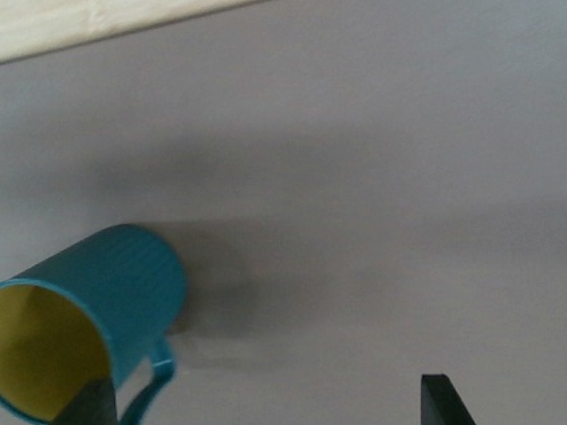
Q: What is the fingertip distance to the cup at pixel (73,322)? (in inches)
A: 7.9 in
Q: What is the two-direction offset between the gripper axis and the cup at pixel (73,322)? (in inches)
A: left by 5.1 in, then down by 1.4 in
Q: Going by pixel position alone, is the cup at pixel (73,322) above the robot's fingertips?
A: yes
